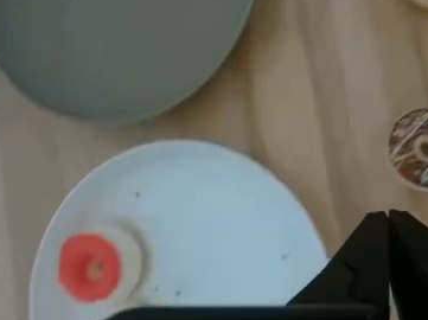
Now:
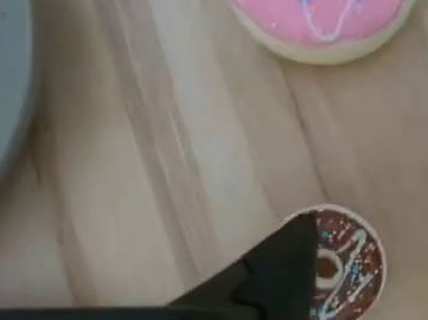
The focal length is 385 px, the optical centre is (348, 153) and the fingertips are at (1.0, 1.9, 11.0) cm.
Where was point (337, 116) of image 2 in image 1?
out of view
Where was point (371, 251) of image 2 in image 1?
out of view
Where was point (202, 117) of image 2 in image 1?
[350, 41]
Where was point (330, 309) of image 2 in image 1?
out of view
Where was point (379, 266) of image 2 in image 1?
out of view
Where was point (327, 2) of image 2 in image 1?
out of view
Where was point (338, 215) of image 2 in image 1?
out of view
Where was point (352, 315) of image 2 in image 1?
out of view
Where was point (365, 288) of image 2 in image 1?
out of view
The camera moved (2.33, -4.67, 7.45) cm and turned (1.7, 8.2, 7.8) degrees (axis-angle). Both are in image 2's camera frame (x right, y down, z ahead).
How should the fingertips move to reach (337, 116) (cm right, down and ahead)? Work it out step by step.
Same point in image 1: out of view, so can't triangulate
Estimated depth ≈ 17.6 cm
Right of the camera = (x - centre x) × depth / focal length = (337 - 348) × 17.6 / 385 = -0.5 cm
Down from the camera = (y - centre y) × depth / focal length = (116 - 153) × 17.6 / 385 = -1.7 cm
From the fingertips = (right, down, depth) - fingertips = (-0.5, -1.7, 17.6) - (1.0, 1.9, 11.0) = (-1.5, -3.6, 6.6) cm
Would closing now pinch that exact spot? no
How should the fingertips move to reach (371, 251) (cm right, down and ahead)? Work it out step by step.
Same point in image 1: out of view, so can't triangulate
Estimated depth ≈ 15.3 cm
Right of the camera = (x - centre x) × depth / focal length = (371 - 348) × 15.3 / 385 = 0.9 cm
Down from the camera = (y - centre y) × depth / focal length = (251 - 153) × 15.3 / 385 = 3.9 cm
From the fingertips = (right, down, depth) - fingertips = (0.9, 3.9, 15.3) - (1.0, 1.9, 11.0) = (-0.1, 2.0, 4.3) cm
Would closing now pinch that exact spot? no
